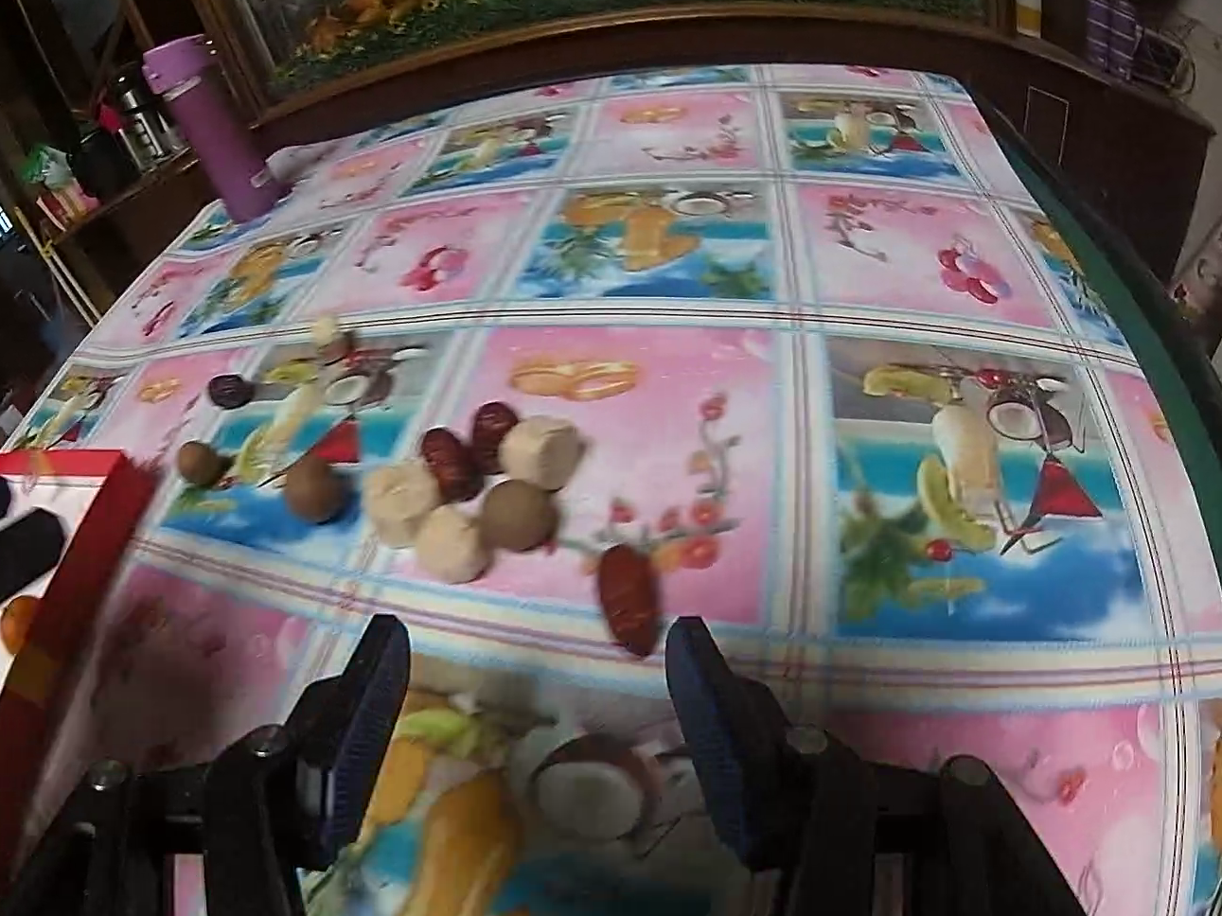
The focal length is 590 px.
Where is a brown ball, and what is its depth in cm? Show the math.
Pixel: (521, 517)
Edge pixels: (481, 509), (557, 523)
Apparent span = sqrt((557 - 481)^2 + (523 - 509)^2) = 77 px
Actual span ≈ 2.4 cm
Distance from the camera = focal length * actual span / apparent span = 590 * 2.4 / 77 = 18.4 cm
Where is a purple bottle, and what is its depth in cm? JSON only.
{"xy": [178, 69], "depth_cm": 36.6}
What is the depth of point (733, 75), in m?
0.389
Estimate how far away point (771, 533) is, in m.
0.169
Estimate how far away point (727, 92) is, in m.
0.376
